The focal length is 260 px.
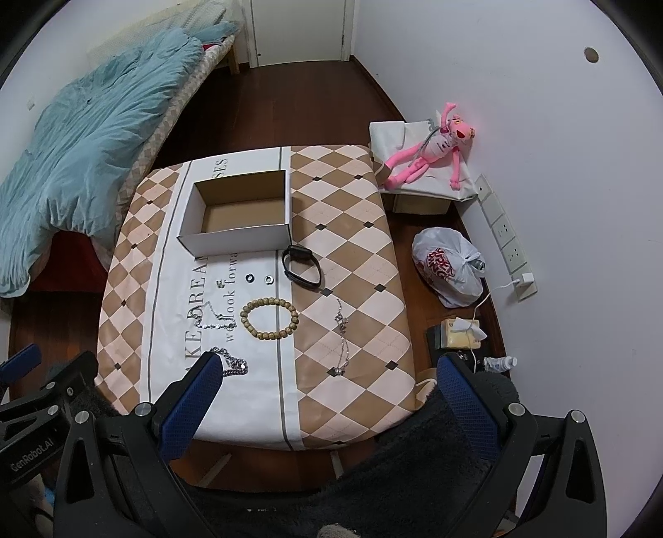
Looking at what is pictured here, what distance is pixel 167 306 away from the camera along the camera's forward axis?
37.3 centimetres

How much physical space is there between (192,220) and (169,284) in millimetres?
121

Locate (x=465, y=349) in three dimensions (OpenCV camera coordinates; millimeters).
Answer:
(456, 229, 750)

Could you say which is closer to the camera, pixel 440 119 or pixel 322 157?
pixel 322 157

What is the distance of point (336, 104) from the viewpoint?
1.39 meters

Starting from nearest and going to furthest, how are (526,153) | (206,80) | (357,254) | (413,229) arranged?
(357,254) < (526,153) < (413,229) < (206,80)

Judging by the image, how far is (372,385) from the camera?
342 mm

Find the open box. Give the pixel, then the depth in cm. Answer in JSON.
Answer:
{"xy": [238, 241], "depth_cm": 38.2}

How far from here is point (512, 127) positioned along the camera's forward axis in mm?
510

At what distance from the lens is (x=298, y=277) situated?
0.38 m

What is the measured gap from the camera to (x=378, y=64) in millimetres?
1297

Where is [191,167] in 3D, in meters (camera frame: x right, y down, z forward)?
(-0.330, -0.274, 0.503)

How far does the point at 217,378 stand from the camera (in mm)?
105

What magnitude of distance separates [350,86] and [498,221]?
1.57m

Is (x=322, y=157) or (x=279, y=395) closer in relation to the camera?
(x=279, y=395)

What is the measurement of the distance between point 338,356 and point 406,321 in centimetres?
11.9

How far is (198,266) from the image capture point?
0.40 metres

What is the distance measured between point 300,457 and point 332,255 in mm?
639
